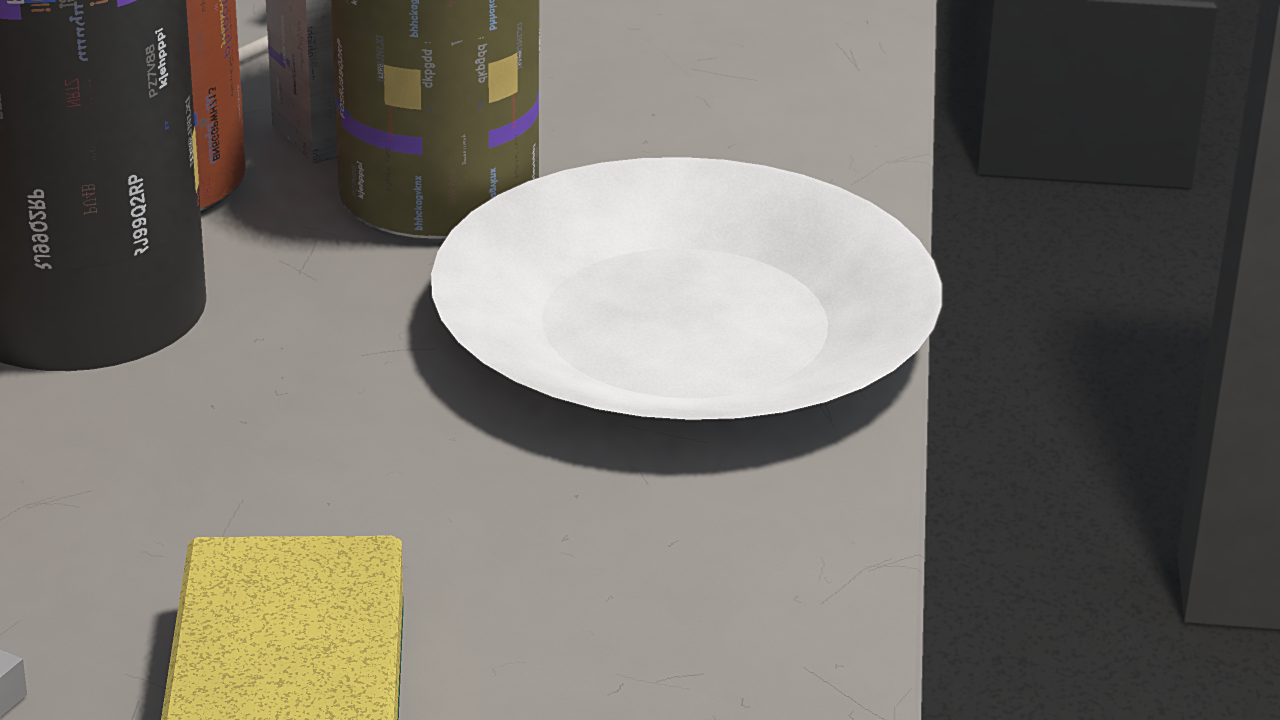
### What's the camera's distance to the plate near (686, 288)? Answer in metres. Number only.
1.009

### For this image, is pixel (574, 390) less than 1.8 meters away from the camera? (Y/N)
Y

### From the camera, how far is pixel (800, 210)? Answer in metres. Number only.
1.036

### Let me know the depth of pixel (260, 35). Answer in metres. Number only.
1.181

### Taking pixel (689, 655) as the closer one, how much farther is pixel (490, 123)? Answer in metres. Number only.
0.177

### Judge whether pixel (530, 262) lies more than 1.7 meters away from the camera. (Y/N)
N

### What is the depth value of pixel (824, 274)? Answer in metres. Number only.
1.013

